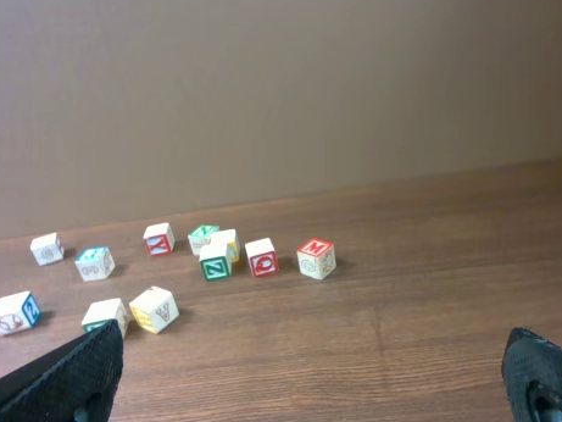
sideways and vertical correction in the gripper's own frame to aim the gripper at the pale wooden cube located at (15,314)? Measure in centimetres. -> 30.9 cm left, then 20.2 cm down
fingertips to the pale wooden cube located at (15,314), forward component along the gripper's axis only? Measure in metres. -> 0.245 m
